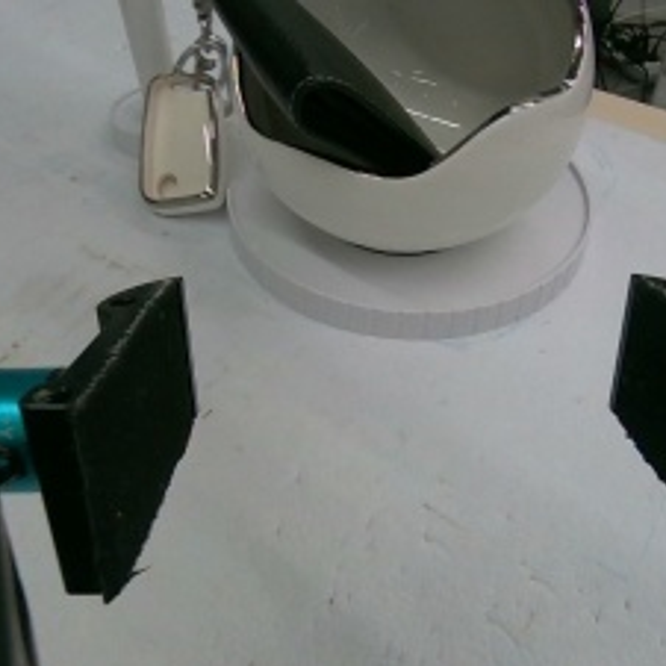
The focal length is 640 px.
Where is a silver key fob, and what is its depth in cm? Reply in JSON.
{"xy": [181, 145], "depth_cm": 30.8}
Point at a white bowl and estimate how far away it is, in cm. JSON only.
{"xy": [484, 63], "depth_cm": 28.4}
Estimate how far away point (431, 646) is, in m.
0.180
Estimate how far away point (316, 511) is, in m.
0.207
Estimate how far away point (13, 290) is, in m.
0.270
